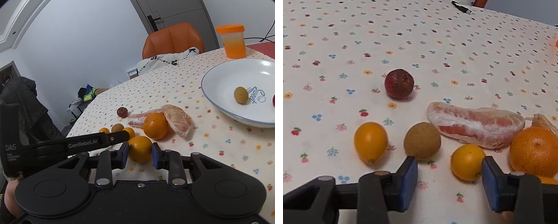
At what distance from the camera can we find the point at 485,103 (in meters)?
0.249

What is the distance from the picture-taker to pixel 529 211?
7.3 cm

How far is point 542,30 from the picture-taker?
51.0cm

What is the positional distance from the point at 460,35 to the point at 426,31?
0.053 m

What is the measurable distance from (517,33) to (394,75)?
32.3cm

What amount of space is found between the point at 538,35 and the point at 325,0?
40.0cm

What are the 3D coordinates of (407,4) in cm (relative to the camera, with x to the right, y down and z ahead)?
(-2.6, -17.9, 41.1)

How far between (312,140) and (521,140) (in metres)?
0.149

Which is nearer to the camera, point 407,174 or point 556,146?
point 407,174

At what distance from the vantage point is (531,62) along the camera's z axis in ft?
1.147

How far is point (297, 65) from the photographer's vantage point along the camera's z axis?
0.738 ft

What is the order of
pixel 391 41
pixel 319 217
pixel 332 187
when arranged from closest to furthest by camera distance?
pixel 319 217 → pixel 332 187 → pixel 391 41

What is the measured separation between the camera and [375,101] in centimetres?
21.5

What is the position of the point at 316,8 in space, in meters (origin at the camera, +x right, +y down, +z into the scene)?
(-0.151, -0.143, 0.327)

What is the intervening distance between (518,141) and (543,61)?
242 millimetres

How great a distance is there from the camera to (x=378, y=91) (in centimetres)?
22.7

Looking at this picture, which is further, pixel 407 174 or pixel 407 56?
pixel 407 56

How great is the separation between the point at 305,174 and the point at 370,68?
0.426 ft

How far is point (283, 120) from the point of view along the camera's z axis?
17.6 centimetres

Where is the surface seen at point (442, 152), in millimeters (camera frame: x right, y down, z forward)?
(16, 30, 191)

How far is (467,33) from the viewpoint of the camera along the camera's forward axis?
14.58 inches

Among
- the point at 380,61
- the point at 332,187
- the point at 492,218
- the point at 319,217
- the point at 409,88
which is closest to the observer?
the point at 319,217

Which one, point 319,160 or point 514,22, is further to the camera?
point 514,22
